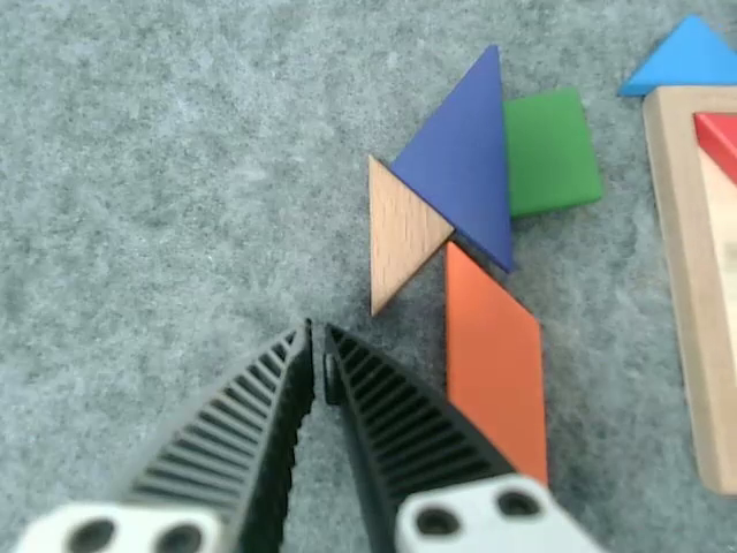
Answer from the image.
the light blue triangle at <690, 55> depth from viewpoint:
15.5 centimeters.
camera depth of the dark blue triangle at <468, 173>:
13.6 centimeters.
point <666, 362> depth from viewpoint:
14.4 centimeters.
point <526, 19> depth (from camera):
16.2 centimeters.
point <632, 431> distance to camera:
14.1 centimeters.
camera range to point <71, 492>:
13.2 centimeters.
